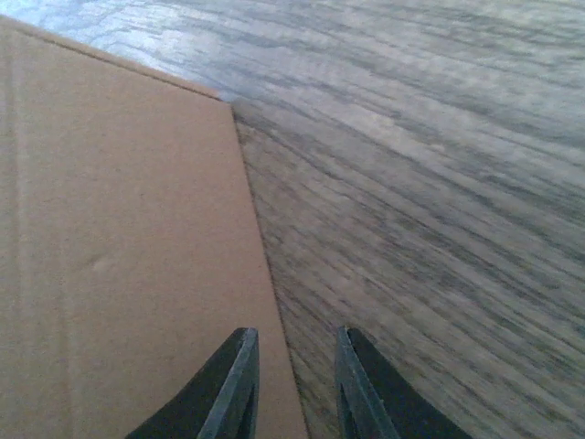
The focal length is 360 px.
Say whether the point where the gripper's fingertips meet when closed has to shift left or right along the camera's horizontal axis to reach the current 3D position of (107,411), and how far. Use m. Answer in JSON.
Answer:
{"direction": "left", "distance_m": 0.040}

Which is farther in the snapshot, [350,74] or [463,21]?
[350,74]

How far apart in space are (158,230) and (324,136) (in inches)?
2.28

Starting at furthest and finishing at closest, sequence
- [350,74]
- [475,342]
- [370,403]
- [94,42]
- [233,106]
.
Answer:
[94,42]
[233,106]
[350,74]
[475,342]
[370,403]

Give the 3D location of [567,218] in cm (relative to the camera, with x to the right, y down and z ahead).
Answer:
(5.7, 0.0, 7.3)

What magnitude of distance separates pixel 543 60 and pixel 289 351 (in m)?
0.106

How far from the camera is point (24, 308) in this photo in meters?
0.070

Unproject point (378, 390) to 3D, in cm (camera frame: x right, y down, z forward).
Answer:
(1.5, 3.0, 6.2)

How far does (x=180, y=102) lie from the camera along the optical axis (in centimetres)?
12.3

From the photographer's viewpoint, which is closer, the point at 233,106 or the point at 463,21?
the point at 463,21

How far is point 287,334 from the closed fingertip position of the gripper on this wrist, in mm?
26

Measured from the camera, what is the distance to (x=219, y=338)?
100mm

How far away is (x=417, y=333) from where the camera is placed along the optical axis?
0.303ft

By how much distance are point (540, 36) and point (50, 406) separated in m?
0.127

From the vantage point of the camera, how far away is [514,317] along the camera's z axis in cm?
7.9

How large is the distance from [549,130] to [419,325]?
0.178ft

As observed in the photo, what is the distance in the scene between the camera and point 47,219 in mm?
79

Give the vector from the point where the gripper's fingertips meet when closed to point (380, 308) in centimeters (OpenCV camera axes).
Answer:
(2.3, -1.0, 0.4)

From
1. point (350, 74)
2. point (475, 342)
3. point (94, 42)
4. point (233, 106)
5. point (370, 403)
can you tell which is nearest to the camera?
point (370, 403)

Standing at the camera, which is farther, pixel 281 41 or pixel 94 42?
pixel 94 42

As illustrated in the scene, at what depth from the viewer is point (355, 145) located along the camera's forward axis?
10.7cm

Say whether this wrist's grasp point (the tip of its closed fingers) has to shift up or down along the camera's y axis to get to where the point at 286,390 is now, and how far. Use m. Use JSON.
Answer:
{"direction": "down", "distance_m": 0.020}

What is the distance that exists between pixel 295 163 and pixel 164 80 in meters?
0.053

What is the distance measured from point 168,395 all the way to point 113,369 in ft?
0.049

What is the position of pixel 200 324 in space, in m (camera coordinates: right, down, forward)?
(-0.025, 0.029, 0.097)

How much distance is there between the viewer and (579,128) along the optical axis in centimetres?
7.3

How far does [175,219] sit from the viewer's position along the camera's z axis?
0.341 feet
